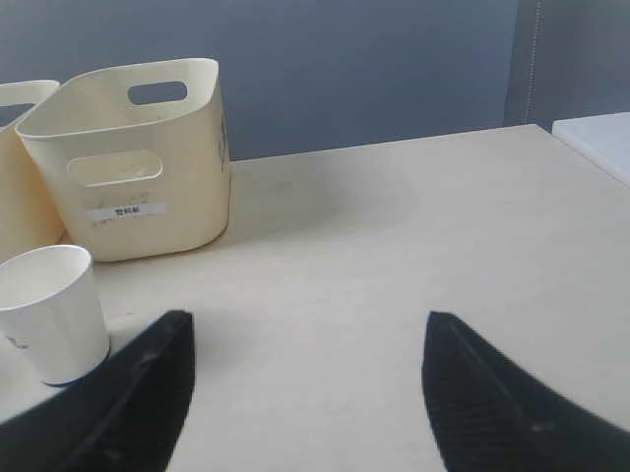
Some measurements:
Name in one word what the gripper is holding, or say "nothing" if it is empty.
Nothing
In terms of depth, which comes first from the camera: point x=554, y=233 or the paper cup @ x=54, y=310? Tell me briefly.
The paper cup @ x=54, y=310.
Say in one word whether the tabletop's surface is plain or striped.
Plain
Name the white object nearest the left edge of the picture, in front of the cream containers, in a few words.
An upside-down white cup
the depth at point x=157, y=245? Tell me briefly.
19.1 inches, roughly.
